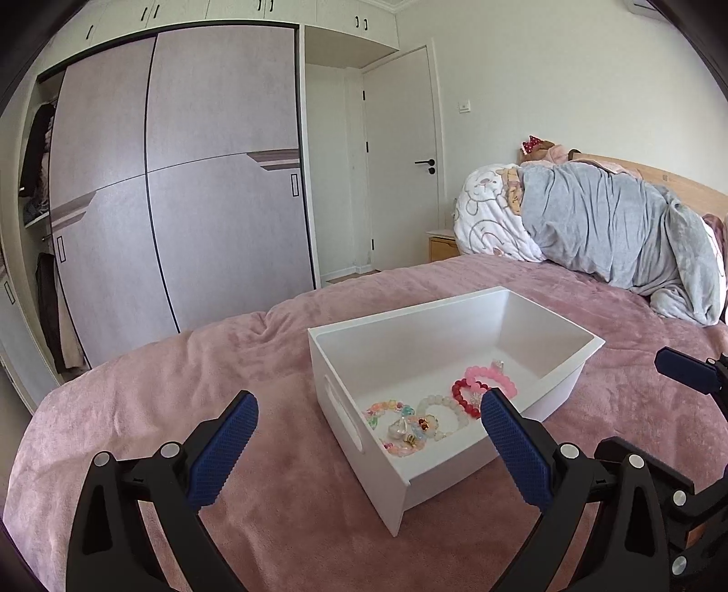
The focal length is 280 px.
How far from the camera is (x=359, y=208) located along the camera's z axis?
2.493 m

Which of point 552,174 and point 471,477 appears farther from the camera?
point 552,174

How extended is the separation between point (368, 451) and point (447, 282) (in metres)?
0.518

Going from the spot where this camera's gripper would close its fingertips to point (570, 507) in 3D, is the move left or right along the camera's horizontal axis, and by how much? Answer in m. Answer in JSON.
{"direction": "right", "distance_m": 0.051}

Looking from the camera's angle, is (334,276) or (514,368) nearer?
(514,368)

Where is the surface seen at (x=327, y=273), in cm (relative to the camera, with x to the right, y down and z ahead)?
(-36.1, -37.8, 253.4)

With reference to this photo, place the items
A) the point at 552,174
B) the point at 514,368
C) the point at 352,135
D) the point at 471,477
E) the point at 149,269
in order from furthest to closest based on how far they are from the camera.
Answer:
1. the point at 352,135
2. the point at 149,269
3. the point at 552,174
4. the point at 514,368
5. the point at 471,477

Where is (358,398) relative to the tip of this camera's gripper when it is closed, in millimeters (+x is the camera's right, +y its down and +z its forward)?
(-10, 64, 190)

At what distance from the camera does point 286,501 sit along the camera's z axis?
193 mm

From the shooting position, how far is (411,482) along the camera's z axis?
5.32 inches

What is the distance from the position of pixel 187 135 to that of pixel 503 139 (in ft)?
5.892

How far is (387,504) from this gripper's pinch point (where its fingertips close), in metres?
0.105

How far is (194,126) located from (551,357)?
5.625 ft

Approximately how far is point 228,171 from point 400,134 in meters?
1.398

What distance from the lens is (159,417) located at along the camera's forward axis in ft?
0.862

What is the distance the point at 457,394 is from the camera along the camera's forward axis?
324 millimetres

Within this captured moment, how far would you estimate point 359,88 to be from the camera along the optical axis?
199.0 centimetres

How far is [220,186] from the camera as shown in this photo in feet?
4.085

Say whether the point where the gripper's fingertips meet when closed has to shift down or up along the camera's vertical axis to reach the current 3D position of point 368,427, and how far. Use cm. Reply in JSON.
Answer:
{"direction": "down", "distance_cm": 3.7}

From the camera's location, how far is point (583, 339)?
10.56 inches

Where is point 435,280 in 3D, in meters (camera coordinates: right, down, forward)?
(0.157, -0.077, 0.627)

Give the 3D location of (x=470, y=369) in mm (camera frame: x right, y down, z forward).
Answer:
(139, 74, 354)

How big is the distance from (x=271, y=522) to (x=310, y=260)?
1676mm

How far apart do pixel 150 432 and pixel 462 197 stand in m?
1.147

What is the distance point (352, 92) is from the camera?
6.505 ft

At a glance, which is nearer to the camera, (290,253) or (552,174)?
(552,174)

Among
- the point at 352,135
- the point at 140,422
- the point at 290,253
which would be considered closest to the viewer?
the point at 140,422
